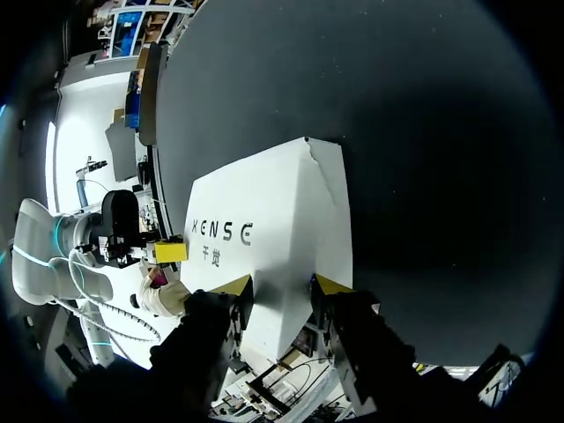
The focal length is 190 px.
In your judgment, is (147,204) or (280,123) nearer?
(280,123)

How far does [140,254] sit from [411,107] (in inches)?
11.99

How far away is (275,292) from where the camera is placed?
0.100 metres

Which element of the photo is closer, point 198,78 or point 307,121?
point 307,121

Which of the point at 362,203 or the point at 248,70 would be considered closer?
the point at 362,203

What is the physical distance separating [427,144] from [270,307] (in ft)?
0.456

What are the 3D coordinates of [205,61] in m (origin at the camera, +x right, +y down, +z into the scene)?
(-0.142, -0.273, 0.230)

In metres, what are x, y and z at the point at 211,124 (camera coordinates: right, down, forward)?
(-0.109, -0.132, 0.245)

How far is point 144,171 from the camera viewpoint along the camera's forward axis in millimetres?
1016

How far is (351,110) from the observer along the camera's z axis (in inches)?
4.36

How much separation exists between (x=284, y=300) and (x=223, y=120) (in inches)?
9.00

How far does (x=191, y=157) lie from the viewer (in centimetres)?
32.3

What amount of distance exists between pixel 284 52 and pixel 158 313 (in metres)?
2.406

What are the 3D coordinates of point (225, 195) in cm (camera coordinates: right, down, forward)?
(-4.9, -1.4, 15.0)

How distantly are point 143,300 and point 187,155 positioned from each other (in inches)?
87.34

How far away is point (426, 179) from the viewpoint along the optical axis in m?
0.088

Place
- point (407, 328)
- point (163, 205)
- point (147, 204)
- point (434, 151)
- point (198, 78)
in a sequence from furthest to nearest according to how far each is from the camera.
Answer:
point (147, 204), point (163, 205), point (198, 78), point (407, 328), point (434, 151)

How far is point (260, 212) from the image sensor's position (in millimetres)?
115

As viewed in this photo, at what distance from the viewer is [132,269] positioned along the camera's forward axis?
2346 millimetres

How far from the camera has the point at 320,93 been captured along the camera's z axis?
122 millimetres

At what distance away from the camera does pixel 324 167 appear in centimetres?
10.9

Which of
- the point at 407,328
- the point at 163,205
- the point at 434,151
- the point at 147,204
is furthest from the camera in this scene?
the point at 147,204

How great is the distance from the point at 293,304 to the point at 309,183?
70 mm
